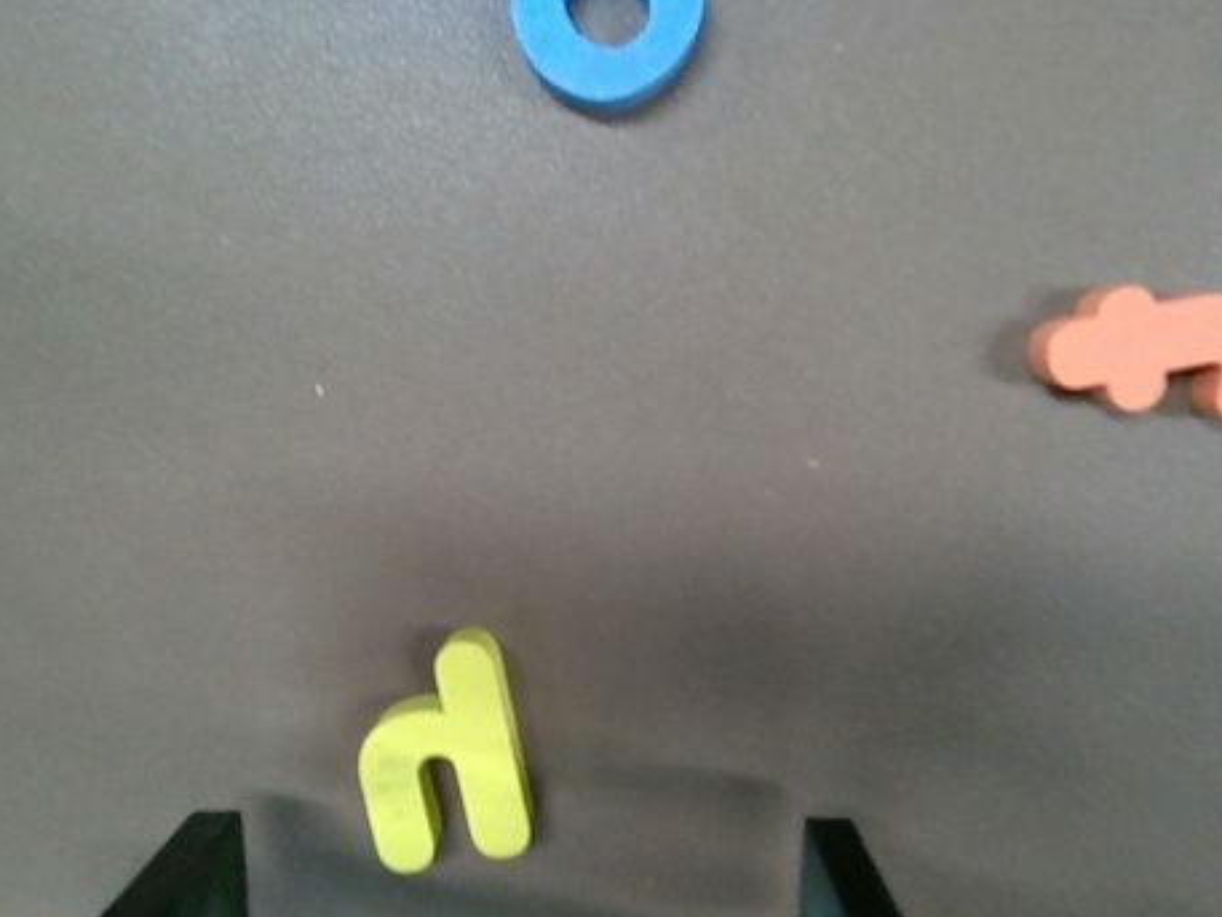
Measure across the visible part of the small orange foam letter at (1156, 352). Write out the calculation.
Physical span ≈ 1.5 cm
Endpoints: (1149, 408), (1163, 299)
Span in the image = sqrt((1163 - 1149)^2 + (408 - 299)^2) = 110 px
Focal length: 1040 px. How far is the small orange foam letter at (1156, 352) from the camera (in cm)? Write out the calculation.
Distance from the camera = focal length * physical span / span in the image = 1040 * 1.5 / 110 = 14.2 cm
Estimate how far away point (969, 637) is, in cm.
15.2
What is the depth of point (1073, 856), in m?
0.156
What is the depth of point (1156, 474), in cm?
14.7
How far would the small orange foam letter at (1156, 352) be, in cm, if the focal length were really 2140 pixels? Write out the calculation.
Distance from the camera = focal length * physical span / span in the image = 2140 * 1.5 / 110 = 29.2 cm
